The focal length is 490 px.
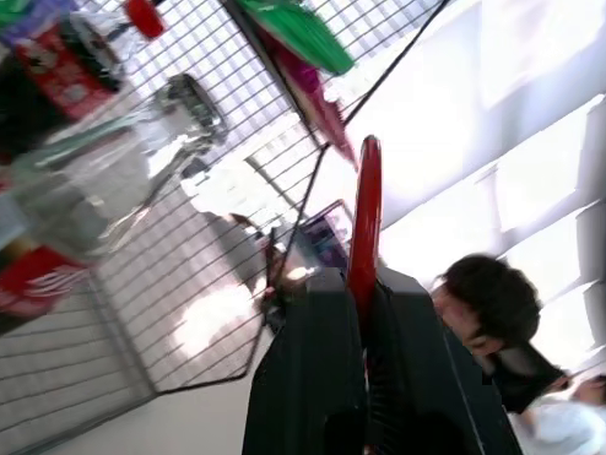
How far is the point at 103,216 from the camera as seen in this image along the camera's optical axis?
17.5 cm

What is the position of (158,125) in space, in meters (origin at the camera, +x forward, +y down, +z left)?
(0.181, -0.038, 0.053)

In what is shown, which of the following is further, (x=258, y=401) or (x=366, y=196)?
(x=366, y=196)

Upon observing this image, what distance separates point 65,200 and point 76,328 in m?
0.164

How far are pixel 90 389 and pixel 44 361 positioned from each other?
0.105ft

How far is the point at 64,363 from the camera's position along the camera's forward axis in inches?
10.81

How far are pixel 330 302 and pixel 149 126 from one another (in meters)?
0.129

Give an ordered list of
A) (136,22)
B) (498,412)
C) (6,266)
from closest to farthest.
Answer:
(498,412) < (6,266) < (136,22)

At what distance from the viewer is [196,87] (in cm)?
18.7

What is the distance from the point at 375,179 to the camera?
91 millimetres

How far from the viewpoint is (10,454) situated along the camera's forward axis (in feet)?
0.689

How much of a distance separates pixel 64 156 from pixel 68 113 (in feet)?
0.610

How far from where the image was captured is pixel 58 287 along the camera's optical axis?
0.591 feet

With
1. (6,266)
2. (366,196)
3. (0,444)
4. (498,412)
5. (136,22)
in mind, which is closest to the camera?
(498,412)

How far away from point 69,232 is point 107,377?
6.45 inches

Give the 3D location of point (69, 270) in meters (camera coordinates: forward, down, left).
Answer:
(0.177, 0.016, 0.086)

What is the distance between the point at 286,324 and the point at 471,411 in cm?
2.9

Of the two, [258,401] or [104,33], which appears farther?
[104,33]

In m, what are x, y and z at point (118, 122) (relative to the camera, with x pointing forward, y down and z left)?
(0.181, -0.039, 0.069)

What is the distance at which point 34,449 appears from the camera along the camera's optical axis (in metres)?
0.223

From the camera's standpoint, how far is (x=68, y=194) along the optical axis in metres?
0.170

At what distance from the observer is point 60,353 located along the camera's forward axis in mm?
276

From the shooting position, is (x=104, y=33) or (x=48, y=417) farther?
(x=104, y=33)
